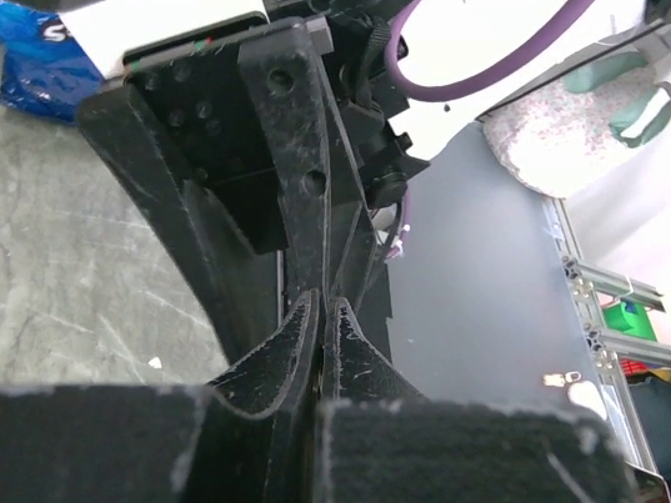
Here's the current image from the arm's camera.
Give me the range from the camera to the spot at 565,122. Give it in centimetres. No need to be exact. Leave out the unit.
75

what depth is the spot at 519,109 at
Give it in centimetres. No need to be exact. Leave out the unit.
76

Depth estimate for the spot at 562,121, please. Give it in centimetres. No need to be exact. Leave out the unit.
75

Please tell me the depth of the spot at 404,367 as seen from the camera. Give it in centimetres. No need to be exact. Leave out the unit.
50

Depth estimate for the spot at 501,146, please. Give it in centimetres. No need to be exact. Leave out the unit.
80

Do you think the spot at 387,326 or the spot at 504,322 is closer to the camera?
spot at 387,326

